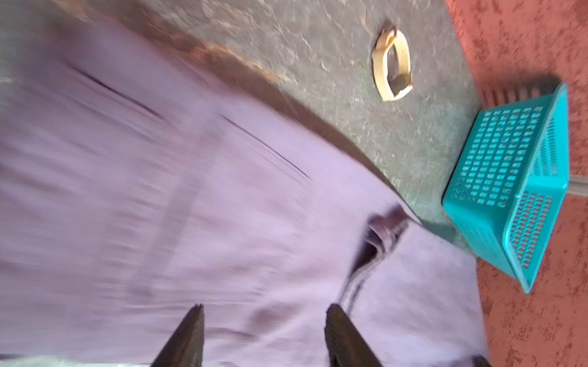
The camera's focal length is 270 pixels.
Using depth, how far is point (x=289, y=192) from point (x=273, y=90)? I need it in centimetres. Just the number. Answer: 8.4
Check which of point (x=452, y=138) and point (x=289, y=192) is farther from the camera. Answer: point (x=452, y=138)
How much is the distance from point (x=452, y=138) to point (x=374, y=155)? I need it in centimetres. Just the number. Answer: 22.3
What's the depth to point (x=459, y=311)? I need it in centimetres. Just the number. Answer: 48.4
